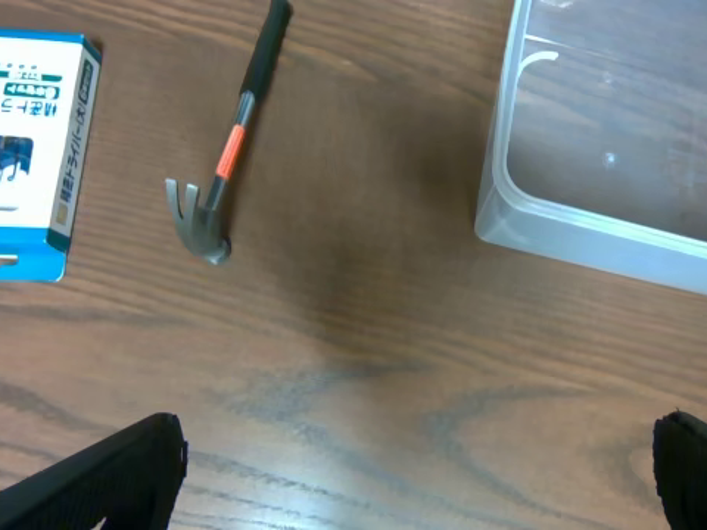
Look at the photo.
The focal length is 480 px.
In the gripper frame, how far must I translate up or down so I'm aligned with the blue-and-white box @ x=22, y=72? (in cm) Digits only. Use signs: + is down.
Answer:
-5.1
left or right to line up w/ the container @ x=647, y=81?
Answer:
right
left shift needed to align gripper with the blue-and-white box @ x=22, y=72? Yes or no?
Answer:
Yes
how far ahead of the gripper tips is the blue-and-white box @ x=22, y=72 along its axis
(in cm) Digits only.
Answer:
22.7
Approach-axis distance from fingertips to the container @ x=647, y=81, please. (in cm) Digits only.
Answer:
30.6
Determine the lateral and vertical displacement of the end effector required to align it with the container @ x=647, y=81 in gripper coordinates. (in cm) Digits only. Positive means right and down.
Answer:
(16.7, -3.9)
